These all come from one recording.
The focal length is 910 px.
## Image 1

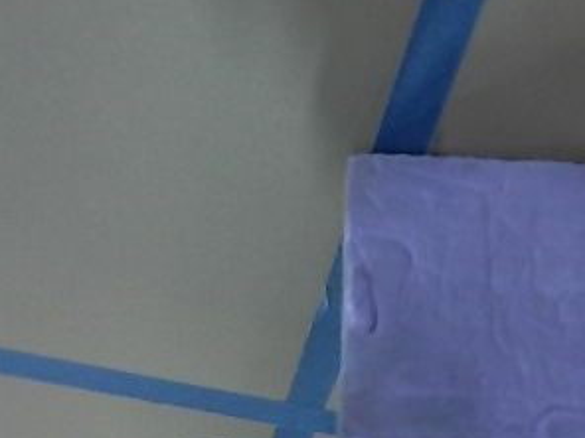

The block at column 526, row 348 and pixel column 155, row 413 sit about 12.6 cm from each other.
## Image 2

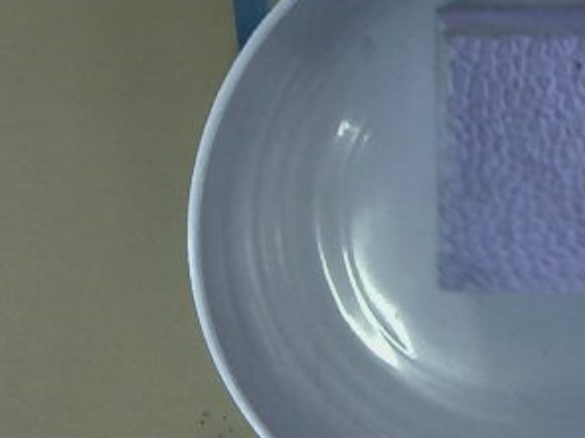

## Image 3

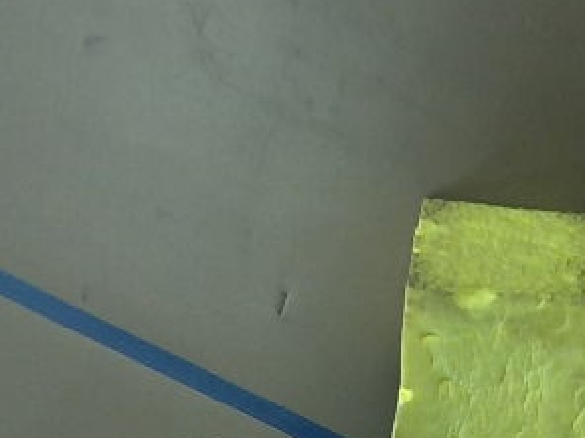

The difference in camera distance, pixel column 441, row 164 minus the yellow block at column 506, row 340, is 4.6 cm.
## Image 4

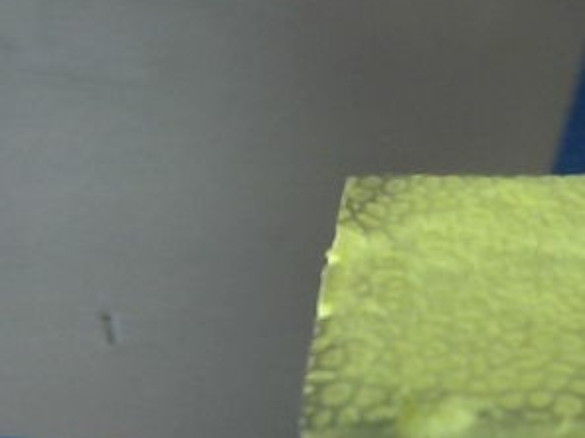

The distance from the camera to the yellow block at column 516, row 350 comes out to 12.9 cm.
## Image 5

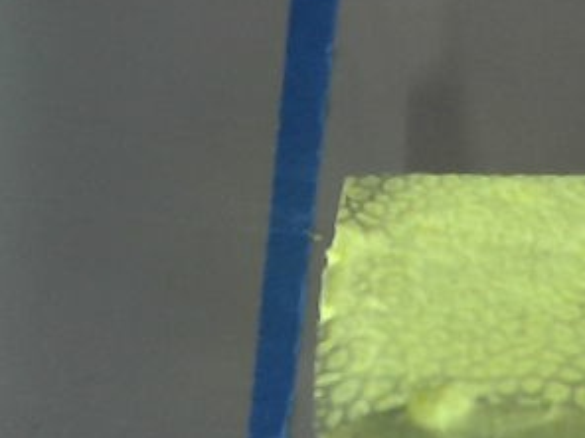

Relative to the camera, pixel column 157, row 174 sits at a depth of 20.9 cm.
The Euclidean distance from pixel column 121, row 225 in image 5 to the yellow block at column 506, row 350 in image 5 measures 10.8 cm.
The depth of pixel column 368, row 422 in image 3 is 34.3 cm.
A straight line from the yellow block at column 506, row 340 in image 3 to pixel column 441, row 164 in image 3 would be 7.0 cm long.
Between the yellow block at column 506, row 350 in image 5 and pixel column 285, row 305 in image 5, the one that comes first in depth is the yellow block at column 506, row 350 in image 5.
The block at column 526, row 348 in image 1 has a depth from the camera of 13.8 cm.
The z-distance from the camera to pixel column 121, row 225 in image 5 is 21.5 cm.
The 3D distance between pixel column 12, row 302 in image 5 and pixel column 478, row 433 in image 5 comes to 13.1 cm.
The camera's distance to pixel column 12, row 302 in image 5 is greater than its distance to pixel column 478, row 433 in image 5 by 9.5 cm.
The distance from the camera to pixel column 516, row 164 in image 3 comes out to 29.0 cm.
